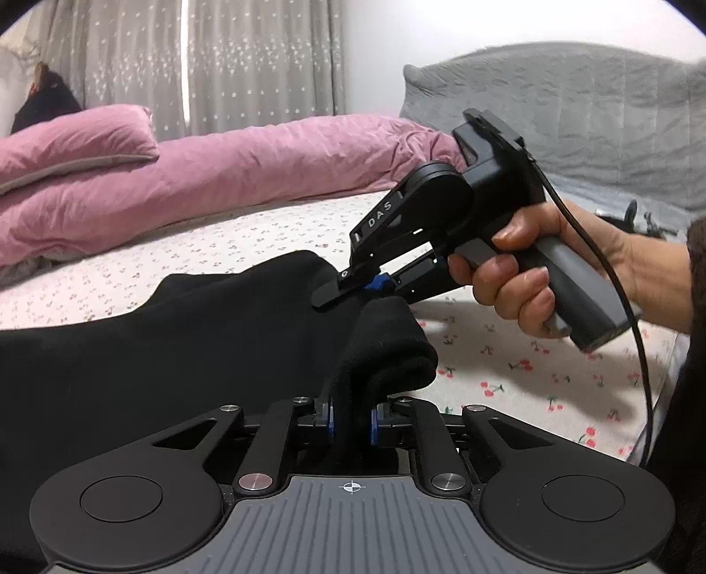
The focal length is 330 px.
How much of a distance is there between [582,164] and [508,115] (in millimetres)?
419

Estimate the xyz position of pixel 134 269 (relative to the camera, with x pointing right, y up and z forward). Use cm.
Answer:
(-32.5, 5.3, 41.2)

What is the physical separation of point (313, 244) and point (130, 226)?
0.395 m

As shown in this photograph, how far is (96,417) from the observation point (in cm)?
14.5

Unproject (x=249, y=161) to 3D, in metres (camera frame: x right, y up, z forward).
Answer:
(-0.220, 0.305, 0.634)

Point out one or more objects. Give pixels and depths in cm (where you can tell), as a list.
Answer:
- long pink velvety quilt (242, 176): 62.9 cm
- soft black knit pants (176, 345): 22.1 cm
- matching pink pillow (74, 141)

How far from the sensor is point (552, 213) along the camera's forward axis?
0.546ft

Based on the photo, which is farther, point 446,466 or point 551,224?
point 551,224

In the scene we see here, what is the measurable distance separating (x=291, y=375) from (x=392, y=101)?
224.1 centimetres

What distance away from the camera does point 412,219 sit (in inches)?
7.50

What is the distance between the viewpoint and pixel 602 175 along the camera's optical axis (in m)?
0.812

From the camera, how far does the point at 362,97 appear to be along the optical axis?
2.164m

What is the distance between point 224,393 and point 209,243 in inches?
15.01

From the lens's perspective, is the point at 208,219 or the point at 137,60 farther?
the point at 137,60

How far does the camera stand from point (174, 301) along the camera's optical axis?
252mm

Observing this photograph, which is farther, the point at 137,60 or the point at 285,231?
the point at 137,60

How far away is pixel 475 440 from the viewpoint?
81mm

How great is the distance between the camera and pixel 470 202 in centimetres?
18.1
